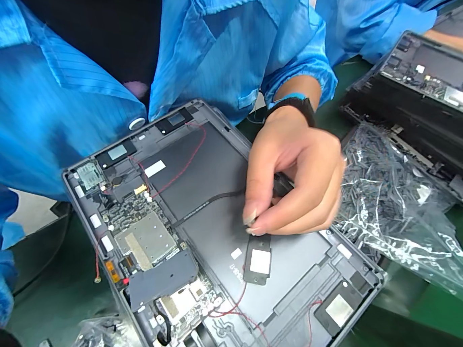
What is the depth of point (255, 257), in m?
0.17
